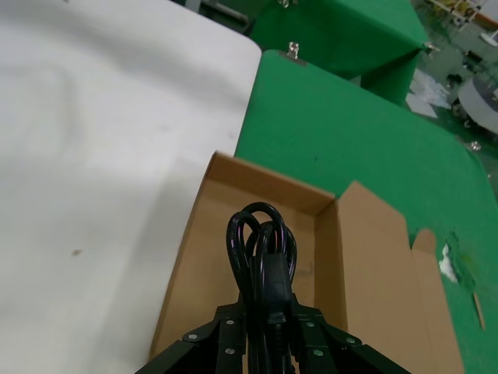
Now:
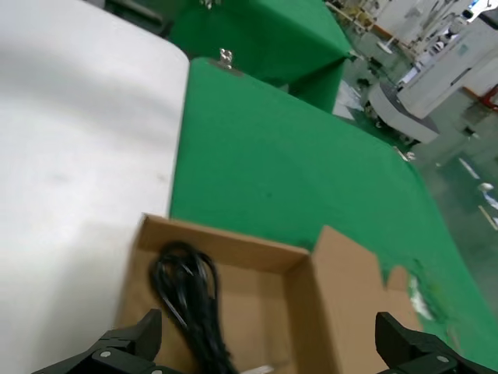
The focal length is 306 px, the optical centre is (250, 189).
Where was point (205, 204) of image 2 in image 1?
[260, 158]
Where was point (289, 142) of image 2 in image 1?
[341, 121]
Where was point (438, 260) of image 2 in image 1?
[480, 240]
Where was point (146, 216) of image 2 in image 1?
[215, 152]
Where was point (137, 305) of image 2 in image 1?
[206, 211]
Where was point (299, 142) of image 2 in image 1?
[350, 122]
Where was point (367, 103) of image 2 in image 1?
[456, 100]
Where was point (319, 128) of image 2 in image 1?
[373, 112]
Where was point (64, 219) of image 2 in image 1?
[165, 153]
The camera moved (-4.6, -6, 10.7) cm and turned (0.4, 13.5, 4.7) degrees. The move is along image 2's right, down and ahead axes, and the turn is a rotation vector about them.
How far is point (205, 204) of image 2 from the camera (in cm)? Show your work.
Same point in image 1: (260, 158)
Lens distortion: small
Corrected for the turn = (260, 158) rotated by (-0.4, -13.5, -4.7) degrees = (185, 162)
Shift in y = 162 - 204 = -42 px
Pixels from centre = 162 - 189 = -27 px
Depth = (focal length * move down - pixels from centre * move ahead) / shift = (306 * (-6) - (-27) * 10.7) / (-42) = (-1836 - (-288.9)) / (-42) = -1547.1 / (-42) = 36.8 cm
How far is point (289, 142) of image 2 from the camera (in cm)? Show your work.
Same point in image 1: (341, 121)
Lens distortion: small
Corrected for the turn = (341, 121) rotated by (-0.4, -13.5, -4.7) degrees = (261, 122)
Shift in x = 261 - 289 = -28 px
Pixels from centre = 261 - 250 = 11 px
Depth = (focal length * move right - pixels from centre * move ahead) / shift = (306 * (-4.6) - 11 * 10.7) / (-28) = (-1407.6 - 117.7) / (-28) = -1525.3 / (-28) = 54.5 cm
